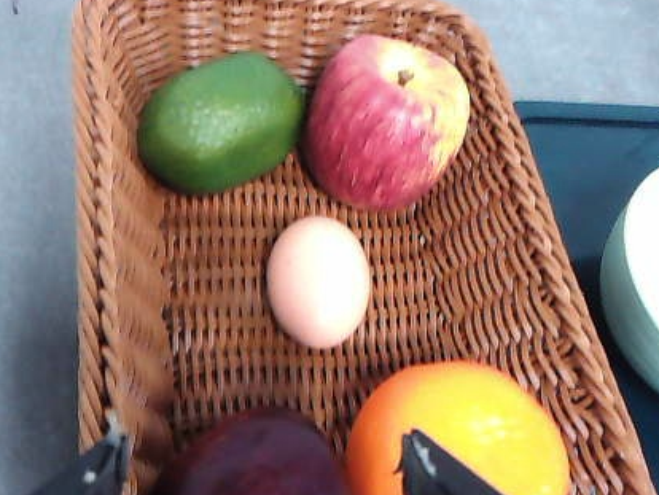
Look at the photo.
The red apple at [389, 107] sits 299 mm from the camera.
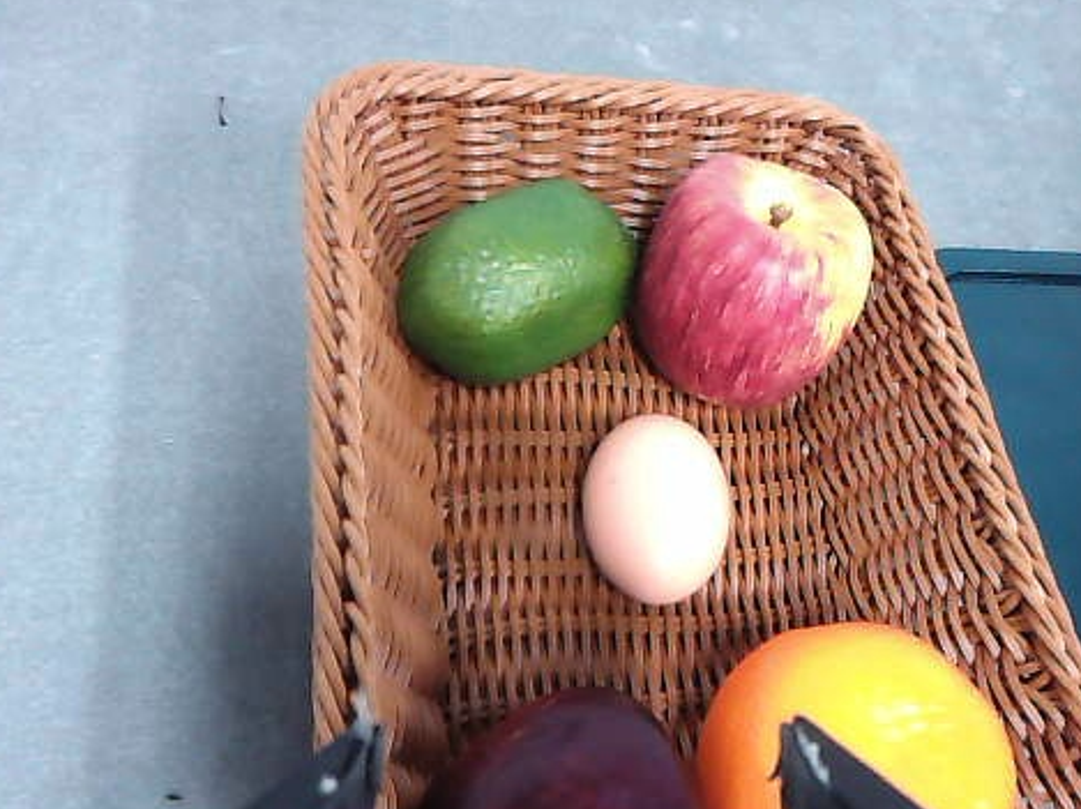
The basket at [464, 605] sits 307 mm from the camera.
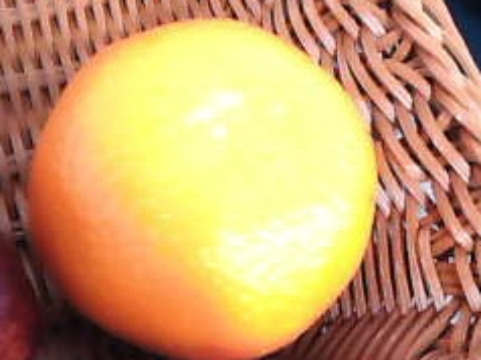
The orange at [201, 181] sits 180 mm from the camera.
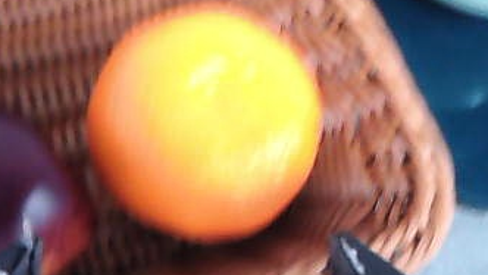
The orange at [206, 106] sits 198 mm from the camera.
